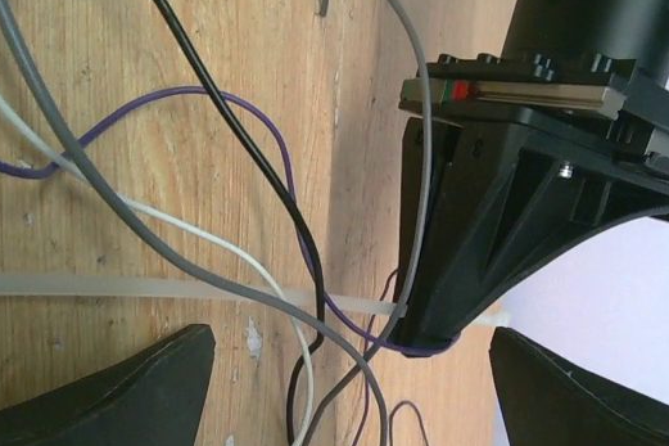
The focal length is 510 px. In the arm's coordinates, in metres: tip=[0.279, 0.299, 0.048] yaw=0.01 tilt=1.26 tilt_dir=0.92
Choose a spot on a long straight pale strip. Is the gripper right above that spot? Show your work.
Long straight pale strip: at (353, 303)
Where the gripper would land: (231, 330)
Gap right in the image ≈ 0.075 m
Gap up in the image ≈ 0.003 m
Image right, in the arm's axes = (cos(yaw), sin(yaw)) = (cos(0.01), sin(0.01)) = (1.000, 0.010)
Image up, in the arm's axes = (-sin(yaw), cos(yaw)) = (-0.010, 1.000)
Move = gap right * image right + gap up * image up = 0.075 * (1.000, 0.010) + 0.003 * (-0.010, 1.000) = (0.075, 0.004) m
New position = tip + move = (0.279, 0.299) + (0.075, 0.004) = (0.354, 0.303) m
Length of the move = sqrt(0.075^2 + 0.004^2) = 0.075 m
Lined up (within 0.02 m)? 0.075 >= 0.02, so no
